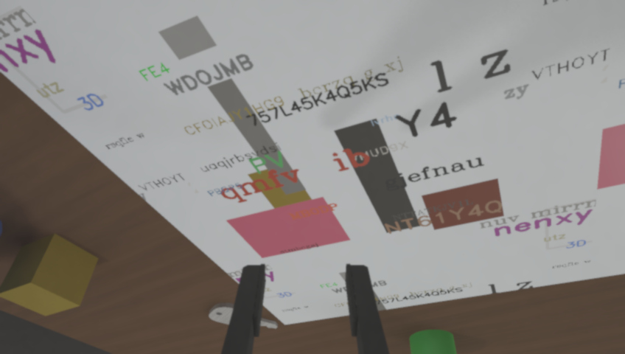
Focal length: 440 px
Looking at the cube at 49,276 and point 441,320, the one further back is point 441,320.
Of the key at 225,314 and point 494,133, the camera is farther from the key at 225,314.
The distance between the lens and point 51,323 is 30 cm.
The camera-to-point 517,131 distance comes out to 16 cm.
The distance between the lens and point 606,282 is 24 cm.
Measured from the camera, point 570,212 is 19 cm away.
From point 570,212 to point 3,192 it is 25 cm.
